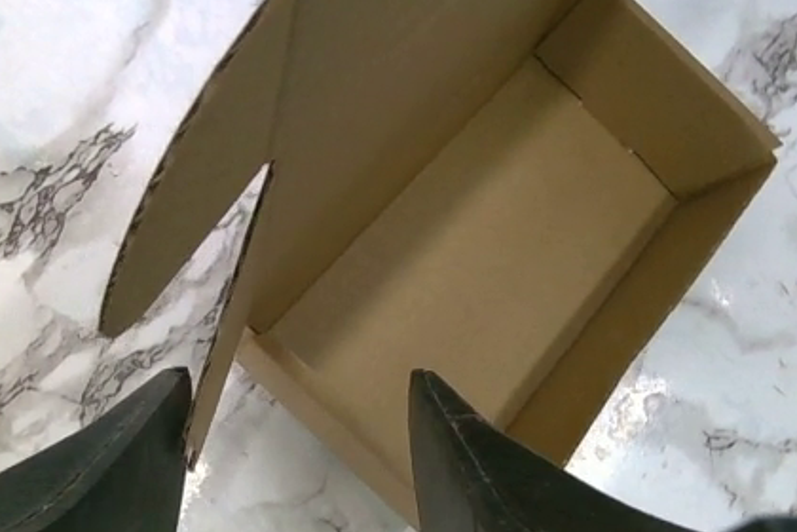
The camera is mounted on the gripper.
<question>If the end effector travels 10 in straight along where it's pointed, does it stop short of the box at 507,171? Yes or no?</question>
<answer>no</answer>
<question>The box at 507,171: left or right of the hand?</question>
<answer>right</answer>
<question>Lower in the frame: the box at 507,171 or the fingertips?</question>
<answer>the fingertips</answer>
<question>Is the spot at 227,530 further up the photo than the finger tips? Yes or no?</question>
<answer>no</answer>
